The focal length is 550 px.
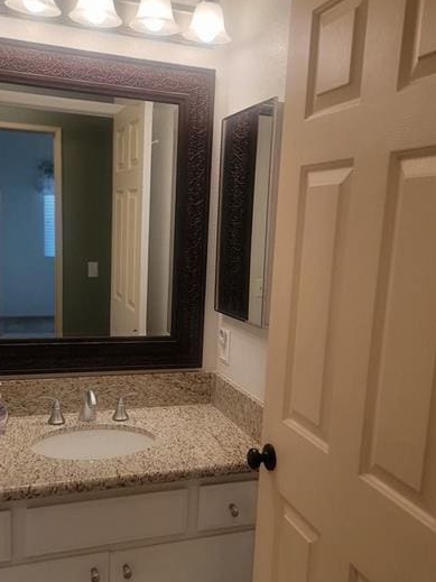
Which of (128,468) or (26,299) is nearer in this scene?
(128,468)

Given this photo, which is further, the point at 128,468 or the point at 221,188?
the point at 221,188

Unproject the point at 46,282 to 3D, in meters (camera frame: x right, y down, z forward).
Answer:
(-0.57, -0.03, 1.85)

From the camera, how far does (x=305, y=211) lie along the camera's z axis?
1209 millimetres

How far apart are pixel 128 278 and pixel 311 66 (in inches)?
39.5

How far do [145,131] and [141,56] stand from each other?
24 centimetres

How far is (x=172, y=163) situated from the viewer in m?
1.96

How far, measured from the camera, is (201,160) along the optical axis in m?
1.99

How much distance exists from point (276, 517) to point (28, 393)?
973mm

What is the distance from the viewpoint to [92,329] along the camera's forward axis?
1.92 m

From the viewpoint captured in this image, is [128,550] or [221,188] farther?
[221,188]

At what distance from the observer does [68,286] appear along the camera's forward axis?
188 cm

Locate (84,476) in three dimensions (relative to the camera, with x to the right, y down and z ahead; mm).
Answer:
(-361, 501, 1471)

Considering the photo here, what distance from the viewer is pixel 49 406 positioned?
1.89 meters

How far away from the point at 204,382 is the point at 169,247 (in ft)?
1.72

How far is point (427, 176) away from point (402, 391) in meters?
0.35

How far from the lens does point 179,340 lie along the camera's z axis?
2.03m

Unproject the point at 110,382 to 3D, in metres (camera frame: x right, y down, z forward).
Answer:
(-0.38, 0.33, 1.96)

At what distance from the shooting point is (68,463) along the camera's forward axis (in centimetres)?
154

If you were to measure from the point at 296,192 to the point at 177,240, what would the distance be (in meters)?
0.82

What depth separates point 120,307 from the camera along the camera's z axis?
1954 millimetres
